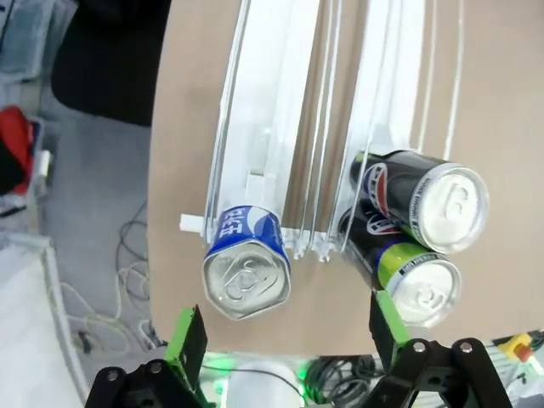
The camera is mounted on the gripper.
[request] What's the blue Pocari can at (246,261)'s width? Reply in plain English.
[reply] The blue Pocari can at (246,261) measures 4.8 centimeters across.
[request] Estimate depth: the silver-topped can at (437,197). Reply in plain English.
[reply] The silver-topped can at (437,197) appears at a camera distance of 16.4 centimeters.
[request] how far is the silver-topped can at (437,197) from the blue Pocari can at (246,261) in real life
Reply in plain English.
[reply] From the blue Pocari can at (246,261) to the silver-topped can at (437,197) it is 11.7 centimeters.
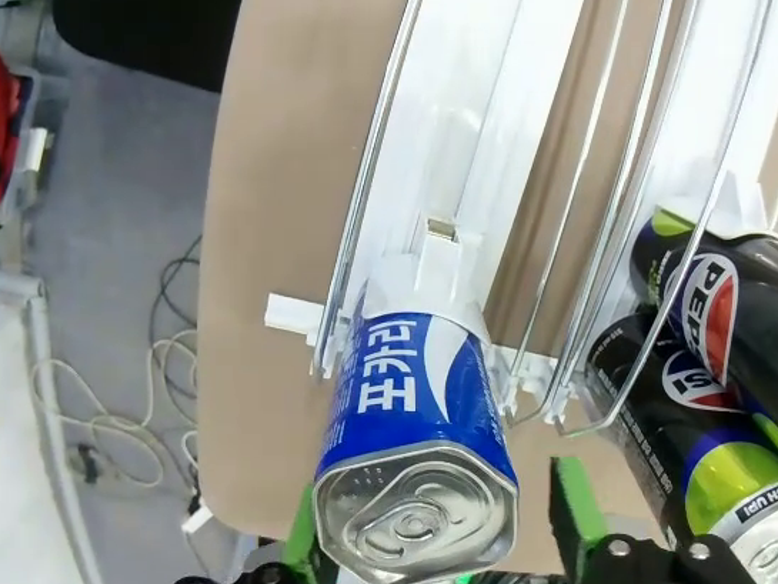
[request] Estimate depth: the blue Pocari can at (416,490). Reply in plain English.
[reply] The blue Pocari can at (416,490) appears at a camera distance of 11.4 centimeters.
